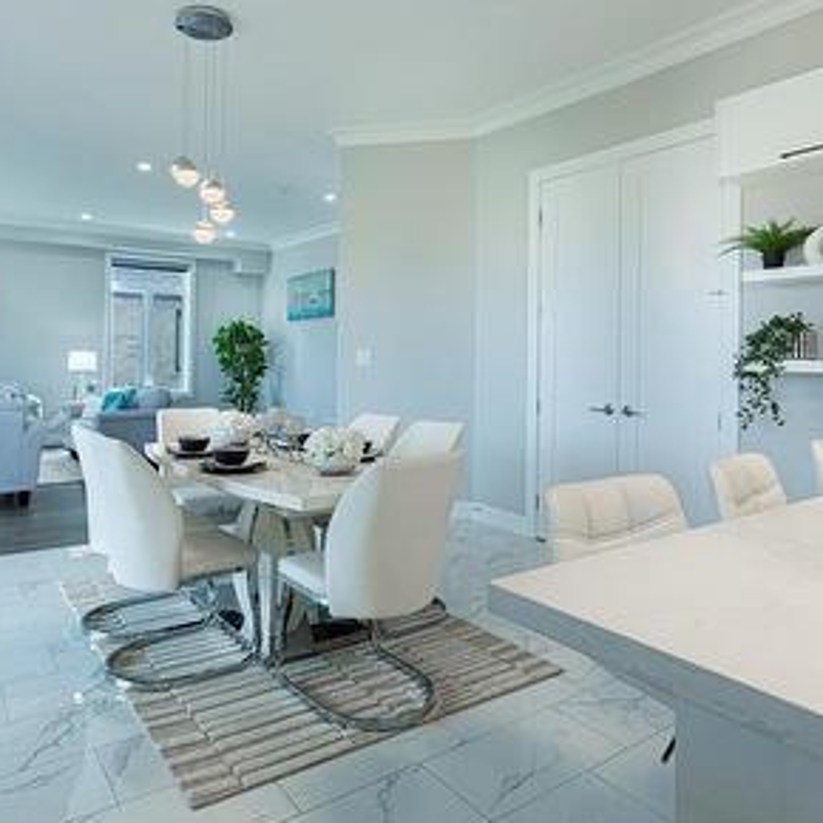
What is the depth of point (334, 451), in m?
2.492
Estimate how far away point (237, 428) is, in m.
2.930
